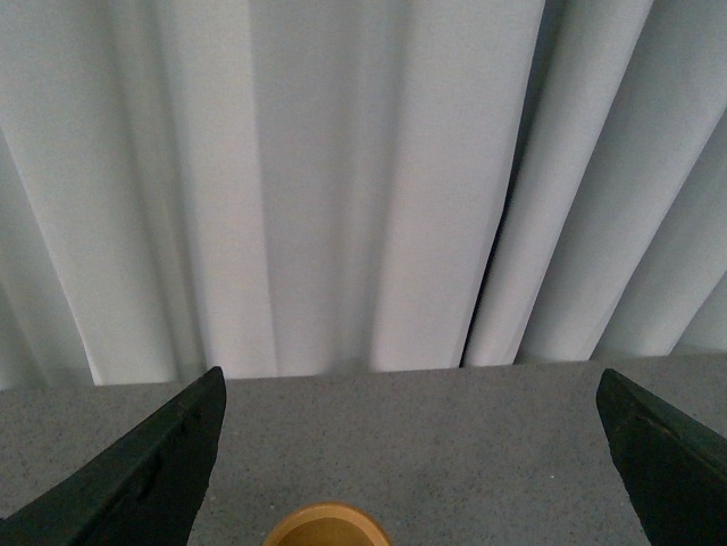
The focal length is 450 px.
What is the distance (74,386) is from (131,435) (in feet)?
1.856

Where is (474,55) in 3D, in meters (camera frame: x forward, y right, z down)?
(0.355, 0.087, -0.177)

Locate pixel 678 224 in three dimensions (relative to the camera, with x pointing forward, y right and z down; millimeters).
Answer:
(529, 371, -64)

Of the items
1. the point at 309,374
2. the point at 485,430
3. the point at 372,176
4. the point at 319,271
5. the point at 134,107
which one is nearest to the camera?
the point at 134,107

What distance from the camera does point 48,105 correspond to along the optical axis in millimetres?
326

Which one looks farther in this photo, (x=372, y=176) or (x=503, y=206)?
(x=503, y=206)

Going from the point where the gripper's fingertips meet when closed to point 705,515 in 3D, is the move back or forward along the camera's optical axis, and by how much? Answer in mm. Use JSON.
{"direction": "back", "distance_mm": 29}

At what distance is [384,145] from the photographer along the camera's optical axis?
0.421 meters

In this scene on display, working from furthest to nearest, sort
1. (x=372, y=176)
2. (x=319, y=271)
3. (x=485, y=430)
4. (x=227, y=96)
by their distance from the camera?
(x=485, y=430), (x=319, y=271), (x=372, y=176), (x=227, y=96)

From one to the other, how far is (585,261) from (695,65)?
0.217 m

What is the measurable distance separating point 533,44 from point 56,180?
397 mm

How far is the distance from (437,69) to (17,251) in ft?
1.464

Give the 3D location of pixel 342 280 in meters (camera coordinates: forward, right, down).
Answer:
(0.507, -0.025, 0.002)

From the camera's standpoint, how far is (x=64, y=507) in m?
0.061

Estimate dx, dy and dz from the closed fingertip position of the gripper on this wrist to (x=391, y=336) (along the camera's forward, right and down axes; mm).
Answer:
(429, 23, 45)

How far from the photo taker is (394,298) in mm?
497

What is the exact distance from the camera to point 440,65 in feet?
1.187

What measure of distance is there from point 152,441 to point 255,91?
0.314 m

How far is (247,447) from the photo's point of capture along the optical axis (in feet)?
1.515

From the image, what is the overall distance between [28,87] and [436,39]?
30.0 centimetres

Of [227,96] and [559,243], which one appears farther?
[559,243]

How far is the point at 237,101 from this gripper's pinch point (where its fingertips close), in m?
0.305

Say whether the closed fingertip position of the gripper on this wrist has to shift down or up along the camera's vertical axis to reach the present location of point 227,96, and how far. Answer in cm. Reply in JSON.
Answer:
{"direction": "up", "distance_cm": 16.0}

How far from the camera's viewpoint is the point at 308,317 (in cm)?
50.1

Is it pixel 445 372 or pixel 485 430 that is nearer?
pixel 485 430

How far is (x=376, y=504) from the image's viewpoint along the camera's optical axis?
425 mm

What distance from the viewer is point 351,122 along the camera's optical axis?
40.4cm
